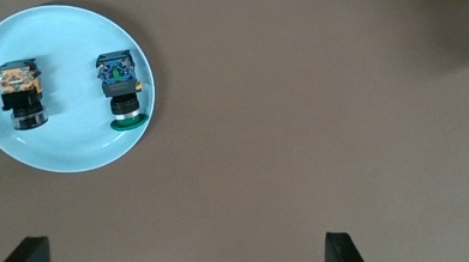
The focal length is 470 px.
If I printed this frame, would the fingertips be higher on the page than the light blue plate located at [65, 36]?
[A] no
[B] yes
A
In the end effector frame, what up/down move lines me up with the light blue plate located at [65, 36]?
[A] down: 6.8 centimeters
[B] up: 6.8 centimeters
B
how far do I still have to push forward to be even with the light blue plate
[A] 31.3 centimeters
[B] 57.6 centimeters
A
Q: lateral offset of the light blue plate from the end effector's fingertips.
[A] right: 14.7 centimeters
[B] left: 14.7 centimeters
B
